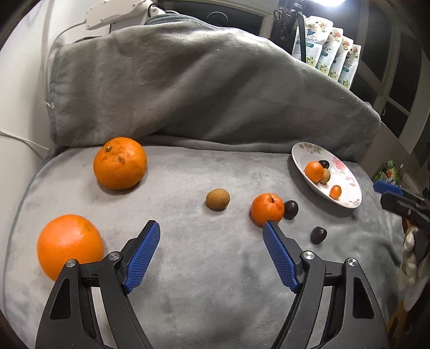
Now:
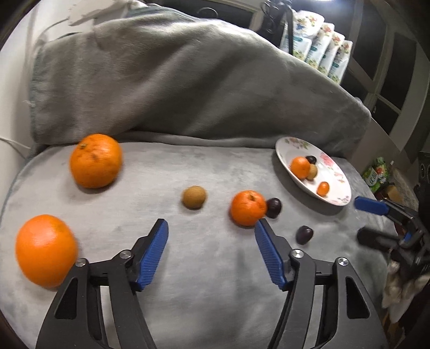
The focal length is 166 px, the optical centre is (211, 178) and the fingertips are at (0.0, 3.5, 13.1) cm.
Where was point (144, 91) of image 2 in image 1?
[168, 97]
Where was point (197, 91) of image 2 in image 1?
[218, 98]
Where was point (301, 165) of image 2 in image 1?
[315, 170]
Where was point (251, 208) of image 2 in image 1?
[270, 210]
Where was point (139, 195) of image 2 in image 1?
[164, 197]
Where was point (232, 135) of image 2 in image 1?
[250, 140]
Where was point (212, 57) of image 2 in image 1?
[232, 66]
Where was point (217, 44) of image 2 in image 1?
[236, 53]
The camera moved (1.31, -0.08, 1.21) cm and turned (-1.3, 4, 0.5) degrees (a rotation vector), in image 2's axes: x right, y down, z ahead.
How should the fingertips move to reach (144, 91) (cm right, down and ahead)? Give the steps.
Same point in image 1: (168, 97)
Lens distortion: too large to triangulate
Estimated depth ≈ 18.8 cm
Right of the camera ≈ -9.0 cm
Down from the camera ≈ -11.7 cm
From the fingertips = (right, down, depth) - fingertips = (-9.0, -11.7, 18.8) - (0.0, 3.5, 13.1) = (-9.0, -15.2, 5.7) cm
Between the fingers? no
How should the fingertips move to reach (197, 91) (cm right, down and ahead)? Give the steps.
Same point in image 1: (218, 98)
Lens distortion: too large to triangulate
Estimated depth ≈ 21.9 cm
Right of the camera ≈ -2.2 cm
Down from the camera ≈ -12.8 cm
From the fingertips = (right, down, depth) - fingertips = (-2.2, -12.8, 21.9) - (0.0, 3.5, 13.1) = (-2.2, -16.3, 8.8) cm
Between the fingers? no
